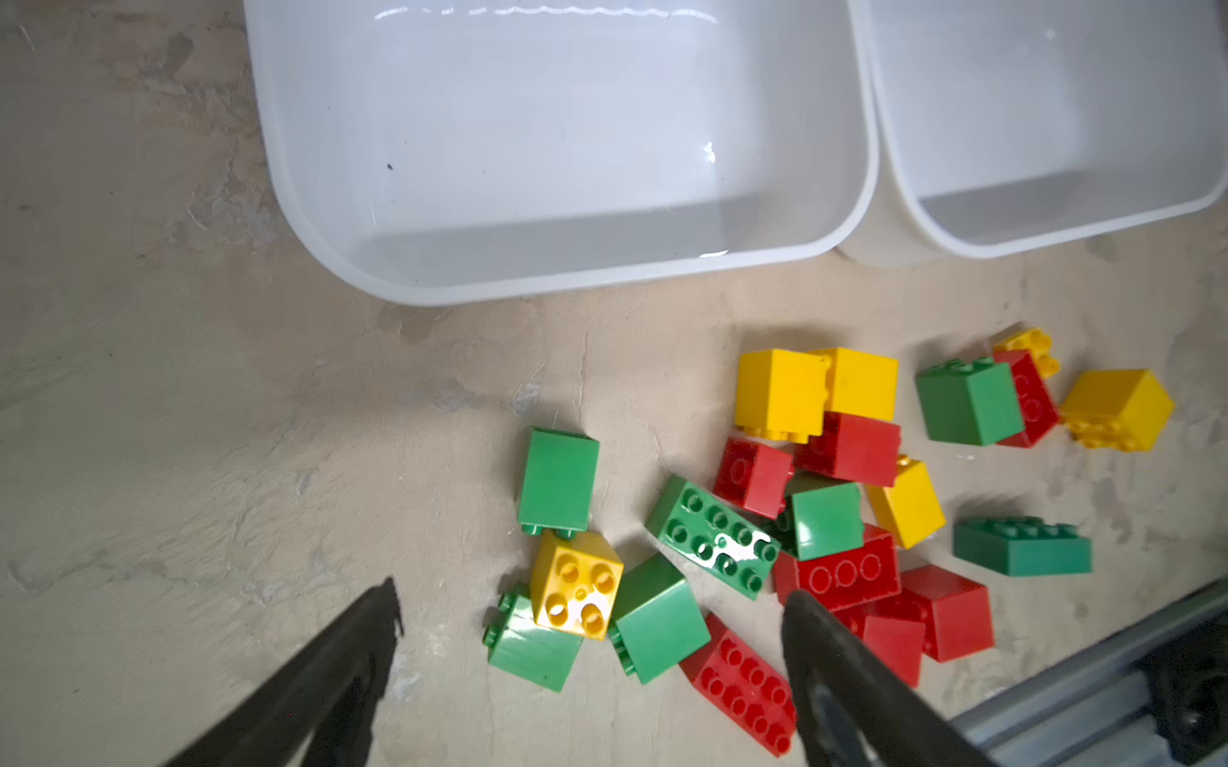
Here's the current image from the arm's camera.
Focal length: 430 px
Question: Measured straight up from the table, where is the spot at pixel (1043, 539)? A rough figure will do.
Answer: 0.03 meters

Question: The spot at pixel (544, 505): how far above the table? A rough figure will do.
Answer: 0.03 meters

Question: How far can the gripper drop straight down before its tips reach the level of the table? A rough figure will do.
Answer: 0.13 meters

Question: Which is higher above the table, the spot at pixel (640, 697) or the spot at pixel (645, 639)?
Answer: the spot at pixel (645, 639)

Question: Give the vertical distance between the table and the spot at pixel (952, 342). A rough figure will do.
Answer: 0.00 meters

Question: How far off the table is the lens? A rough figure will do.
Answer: 0.22 meters

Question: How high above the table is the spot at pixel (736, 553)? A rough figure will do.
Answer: 0.02 meters

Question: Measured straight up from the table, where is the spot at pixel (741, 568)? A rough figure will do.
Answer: 0.02 meters

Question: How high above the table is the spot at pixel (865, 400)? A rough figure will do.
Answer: 0.03 meters

